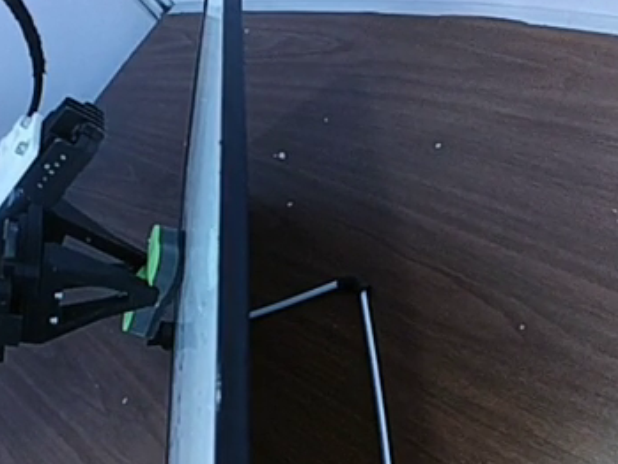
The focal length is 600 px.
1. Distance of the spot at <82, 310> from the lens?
334 mm
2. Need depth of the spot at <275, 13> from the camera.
646 mm
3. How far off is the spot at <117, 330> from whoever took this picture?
491 mm
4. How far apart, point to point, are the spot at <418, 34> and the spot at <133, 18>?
486 mm
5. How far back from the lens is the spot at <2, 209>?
274 mm
